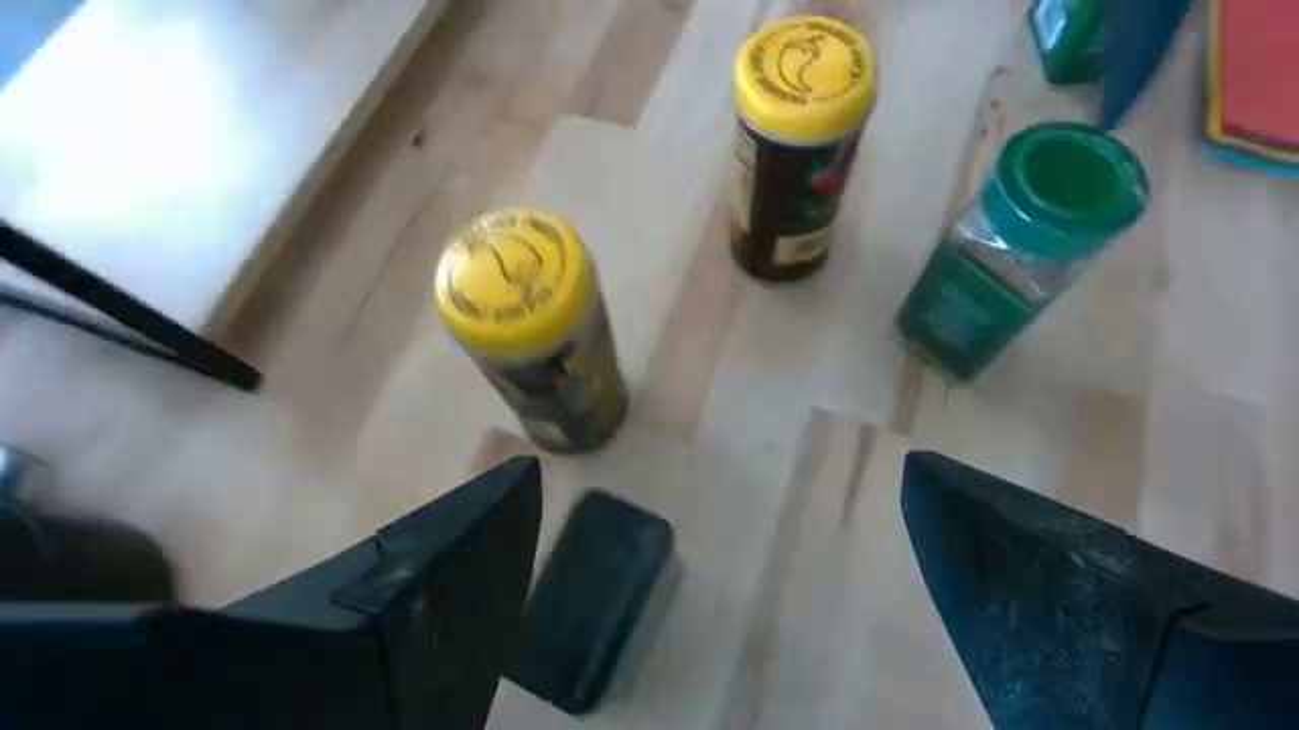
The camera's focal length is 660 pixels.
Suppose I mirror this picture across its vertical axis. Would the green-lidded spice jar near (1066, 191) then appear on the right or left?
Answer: left
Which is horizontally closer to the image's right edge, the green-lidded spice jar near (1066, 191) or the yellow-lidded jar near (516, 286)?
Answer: the green-lidded spice jar
